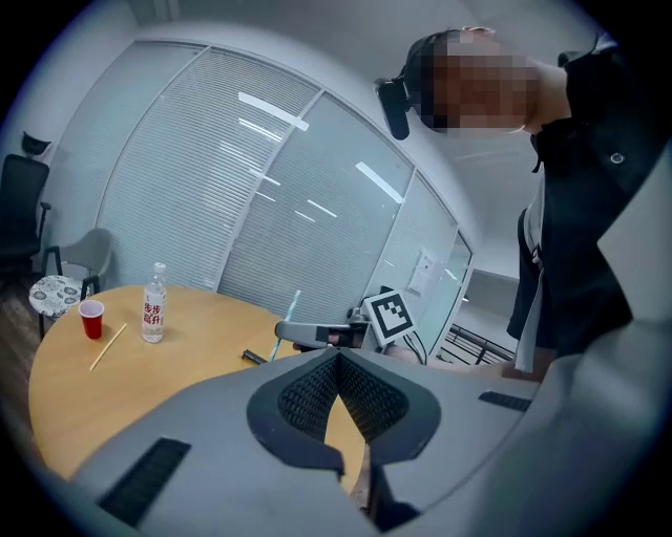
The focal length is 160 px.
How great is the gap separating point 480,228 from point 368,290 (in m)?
2.660

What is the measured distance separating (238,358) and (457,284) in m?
2.873

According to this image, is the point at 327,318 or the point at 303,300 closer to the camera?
the point at 303,300

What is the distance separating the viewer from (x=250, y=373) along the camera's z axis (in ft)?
0.229

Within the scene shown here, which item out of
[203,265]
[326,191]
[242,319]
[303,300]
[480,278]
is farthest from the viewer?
[480,278]

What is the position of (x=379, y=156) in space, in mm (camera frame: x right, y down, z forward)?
(379, -965, 1187)

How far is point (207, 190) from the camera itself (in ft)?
2.495

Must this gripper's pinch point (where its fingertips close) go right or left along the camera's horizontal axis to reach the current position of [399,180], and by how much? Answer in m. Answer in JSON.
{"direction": "right", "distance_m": 0.588}

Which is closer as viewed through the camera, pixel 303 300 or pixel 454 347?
pixel 303 300

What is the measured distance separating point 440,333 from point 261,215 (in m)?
2.965

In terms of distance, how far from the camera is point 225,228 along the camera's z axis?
0.857 meters

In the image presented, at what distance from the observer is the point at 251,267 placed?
3.191ft

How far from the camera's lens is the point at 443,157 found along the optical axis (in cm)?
156.3

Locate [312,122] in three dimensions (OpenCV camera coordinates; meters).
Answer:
(-0.172, -1.071, 0.916)

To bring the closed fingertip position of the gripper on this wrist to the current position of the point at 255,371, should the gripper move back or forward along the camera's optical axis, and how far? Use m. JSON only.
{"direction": "back", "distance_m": 0.038}

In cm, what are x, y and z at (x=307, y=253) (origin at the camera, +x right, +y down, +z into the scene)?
(-20.4, -10.3, 111.2)

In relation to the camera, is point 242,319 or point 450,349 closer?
point 242,319

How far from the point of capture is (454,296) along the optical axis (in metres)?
2.223

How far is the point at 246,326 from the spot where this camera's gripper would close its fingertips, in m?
0.689

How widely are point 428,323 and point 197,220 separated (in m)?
2.727

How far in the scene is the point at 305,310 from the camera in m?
1.194

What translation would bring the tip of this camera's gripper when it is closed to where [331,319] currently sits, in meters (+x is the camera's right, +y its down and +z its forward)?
(-0.047, 0.388, 1.201)

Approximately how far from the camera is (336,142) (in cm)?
102.0

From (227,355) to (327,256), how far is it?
893 mm

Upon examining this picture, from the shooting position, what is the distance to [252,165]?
2.754 ft

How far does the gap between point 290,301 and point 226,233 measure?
2.100 ft

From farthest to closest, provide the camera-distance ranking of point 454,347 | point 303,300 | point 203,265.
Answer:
point 454,347
point 303,300
point 203,265
